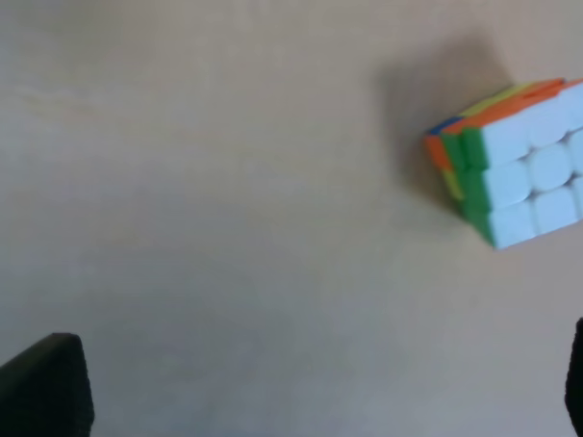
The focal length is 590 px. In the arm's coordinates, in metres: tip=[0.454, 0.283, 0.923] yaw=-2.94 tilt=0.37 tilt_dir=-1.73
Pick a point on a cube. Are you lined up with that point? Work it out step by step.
Cube: at (522, 159)
Spot straight below the gripper: (269, 264)
Gap right in the image ≈ 0.101 m
Gap up in the image ≈ 0.047 m
Image right, in the arm's axes = (cos(yaw), sin(yaw)) = (cos(-2.94), sin(-2.94)) = (-0.980, -0.200)
Image up, in the arm's axes = (-sin(yaw), cos(yaw)) = (0.200, -0.980)
Move = gap right × image right + gap up × image up = 0.101 × (-0.980, -0.200) + 0.047 × (0.200, -0.980) = (-0.090, -0.066) m
New position = tip + move = (0.454, 0.283) + (-0.090, -0.066) = (0.364, 0.217) m
Length of the move = √((-0.090)² + (-0.066)²) = 0.112 m
Lined up (within 0.02 m)? 0.112 ≥ 0.02, so no
